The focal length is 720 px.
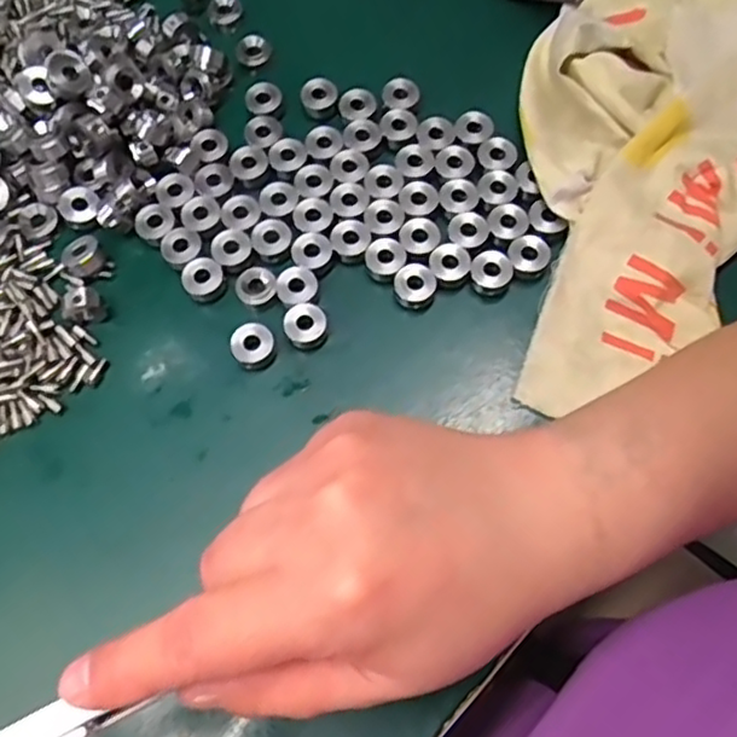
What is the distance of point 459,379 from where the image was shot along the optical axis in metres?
0.33

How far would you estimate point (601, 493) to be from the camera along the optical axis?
213 millimetres

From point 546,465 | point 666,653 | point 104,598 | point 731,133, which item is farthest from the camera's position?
point 731,133

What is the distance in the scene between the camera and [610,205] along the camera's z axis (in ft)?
1.09

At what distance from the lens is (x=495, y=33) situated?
43.3 centimetres

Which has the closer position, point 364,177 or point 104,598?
point 104,598

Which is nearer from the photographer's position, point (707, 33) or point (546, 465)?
point (546, 465)

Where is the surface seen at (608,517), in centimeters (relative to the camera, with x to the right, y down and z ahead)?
(7.0, 4.3, 21.0)

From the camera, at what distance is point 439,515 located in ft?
0.62

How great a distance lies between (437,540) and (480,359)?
0.527 feet

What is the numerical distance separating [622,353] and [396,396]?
0.346 ft

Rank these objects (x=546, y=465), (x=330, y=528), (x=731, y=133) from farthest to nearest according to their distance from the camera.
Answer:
(x=731, y=133) → (x=546, y=465) → (x=330, y=528)

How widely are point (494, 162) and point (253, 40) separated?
152 mm

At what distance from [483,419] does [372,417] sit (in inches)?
4.96

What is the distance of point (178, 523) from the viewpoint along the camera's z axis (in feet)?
1.05

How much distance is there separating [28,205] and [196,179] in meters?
0.09

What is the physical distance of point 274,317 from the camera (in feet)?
1.13

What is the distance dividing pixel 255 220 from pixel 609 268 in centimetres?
17.1

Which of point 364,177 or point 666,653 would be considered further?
point 364,177

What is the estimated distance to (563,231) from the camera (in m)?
0.34

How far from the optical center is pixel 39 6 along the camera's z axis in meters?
0.41

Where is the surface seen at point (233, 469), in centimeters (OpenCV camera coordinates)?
(-6.1, 4.6, 32.5)

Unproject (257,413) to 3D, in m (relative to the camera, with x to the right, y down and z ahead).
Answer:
(-0.051, 0.021, 0.331)
